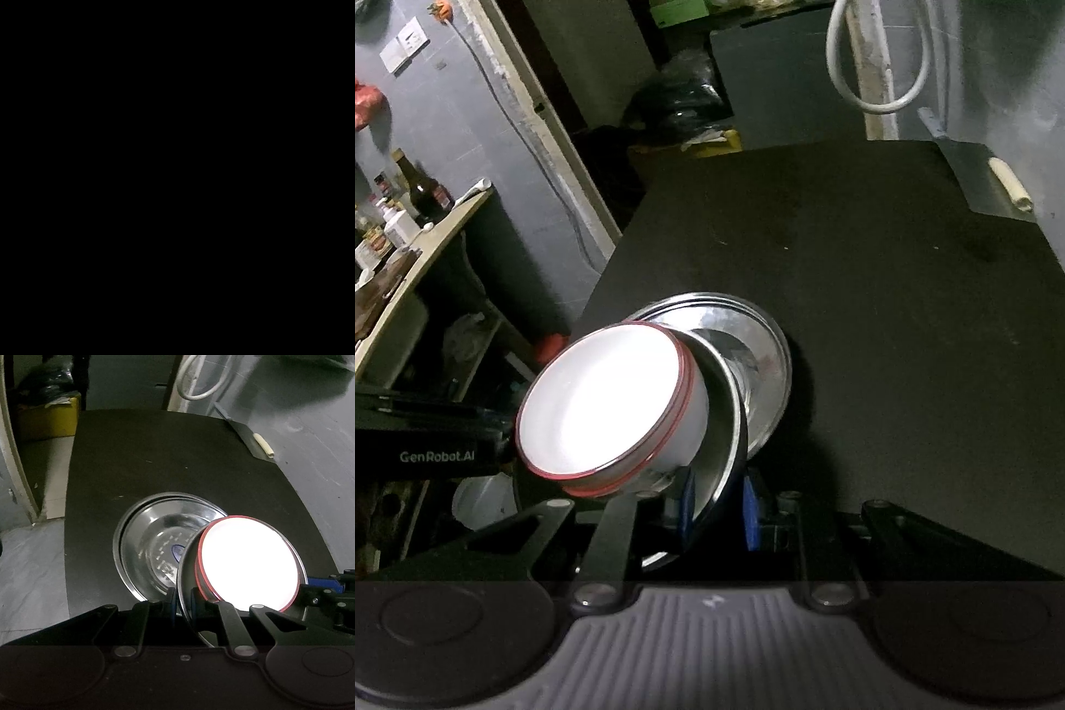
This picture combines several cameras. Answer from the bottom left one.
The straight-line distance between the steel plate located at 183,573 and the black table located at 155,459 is 27 centimetres.
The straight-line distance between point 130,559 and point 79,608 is 8 centimetres.
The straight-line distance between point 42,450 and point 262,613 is 181 centimetres.
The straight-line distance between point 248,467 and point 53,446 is 160 centimetres.
